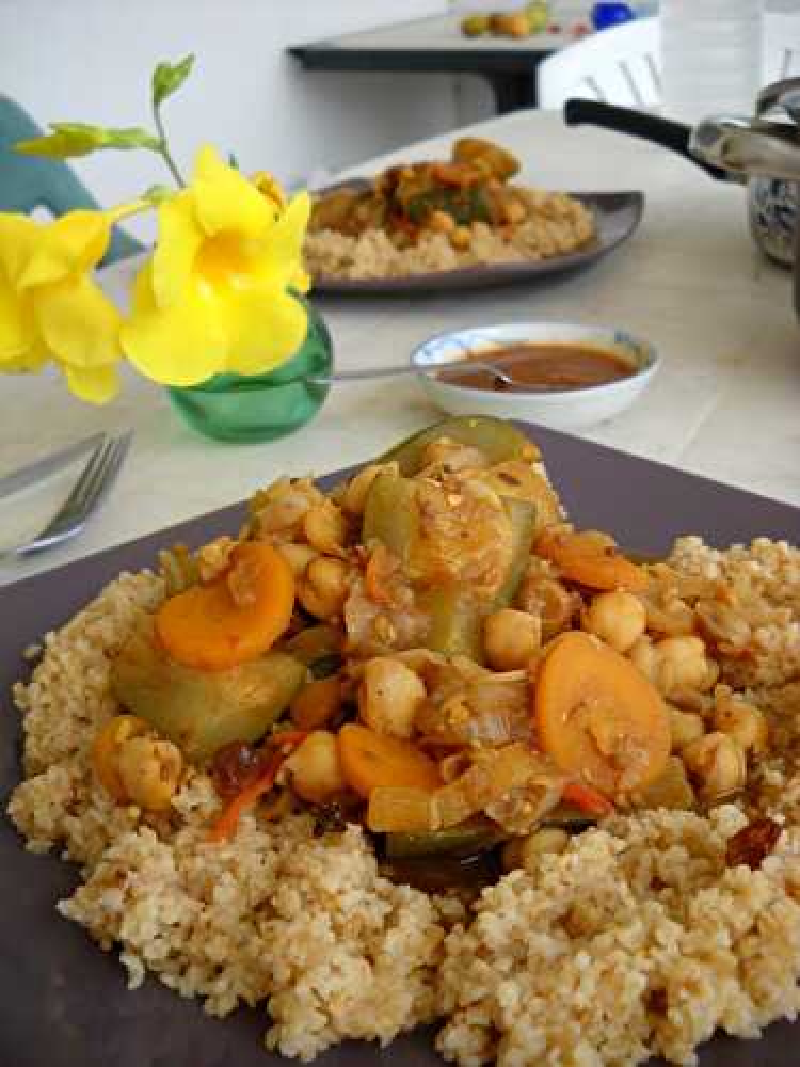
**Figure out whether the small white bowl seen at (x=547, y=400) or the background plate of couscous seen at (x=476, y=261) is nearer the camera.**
The small white bowl is the nearer one.

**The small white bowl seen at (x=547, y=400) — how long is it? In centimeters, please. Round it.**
Looks like 11 cm.

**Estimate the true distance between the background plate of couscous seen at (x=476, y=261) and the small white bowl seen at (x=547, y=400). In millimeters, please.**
About 214 mm.

